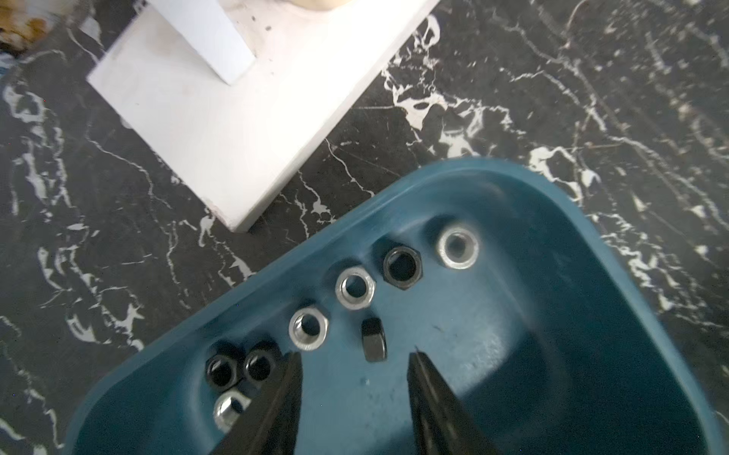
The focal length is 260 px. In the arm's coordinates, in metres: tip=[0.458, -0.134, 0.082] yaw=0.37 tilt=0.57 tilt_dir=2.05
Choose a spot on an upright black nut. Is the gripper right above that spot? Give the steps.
Upright black nut: at (373, 340)
Where the gripper would land: (364, 322)
Error right in the image ≈ 0.005 m
Error up in the image ≈ -0.006 m
Image right, in the arm's axes = (cos(yaw), sin(yaw)) = (cos(0.37), sin(0.37)) = (0.932, 0.362)
Image up, in the arm's axes = (-sin(yaw), cos(yaw)) = (-0.362, 0.932)
Move = error right × image right + error up × image up = 0.005 × (0.932, 0.362) + (-0.006) × (-0.362, 0.932) = (0.007, -0.004) m
New position = tip + move = (0.458, -0.134) + (0.007, -0.004) = (0.465, -0.138) m
Distance to move = √(0.007² + (-0.004)²) = 0.008 m
Lined up (within 0.02 m)? 0.008 < 0.02, so yes
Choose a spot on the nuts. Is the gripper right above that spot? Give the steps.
Nuts: at (355, 287)
Where the gripper would land: (364, 322)
Error right in the image ≈ -0.007 m
Error up in the image ≈ 0.018 m
Image right, in the arm's axes = (cos(yaw), sin(yaw)) = (cos(0.37), sin(0.37)) = (0.932, 0.362)
Image up, in the arm's axes = (-sin(yaw), cos(yaw)) = (-0.362, 0.932)
Move = error right × image right + error up × image up = -0.007 × (0.932, 0.362) + 0.018 × (-0.362, 0.932) = (-0.013, 0.014) m
New position = tip + move = (0.458, -0.134) + (-0.013, 0.014) = (0.445, -0.120) m
Distance to move = √((-0.013)² + 0.014²) = 0.019 m
Lined up (within 0.02 m)? 0.019 < 0.02, so yes
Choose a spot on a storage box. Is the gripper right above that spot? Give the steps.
Storage box: at (569, 207)
Where the gripper would land: (364, 322)
Error right in the image ≈ 0.081 m
Error up in the image ≈ 0.054 m
Image right, in the arm's axes = (cos(yaw), sin(yaw)) = (cos(0.37), sin(0.37)) = (0.932, 0.362)
Image up, in the arm's axes = (-sin(yaw), cos(yaw)) = (-0.362, 0.932)
Move = error right × image right + error up × image up = 0.081 × (0.932, 0.362) + 0.054 × (-0.362, 0.932) = (0.056, 0.080) m
New position = tip + move = (0.458, -0.134) + (0.056, 0.080) = (0.514, -0.054) m
Distance to move = √(0.056² + 0.080²) = 0.098 m
Lined up (within 0.02 m)? 0.098 ≥ 0.02, so no
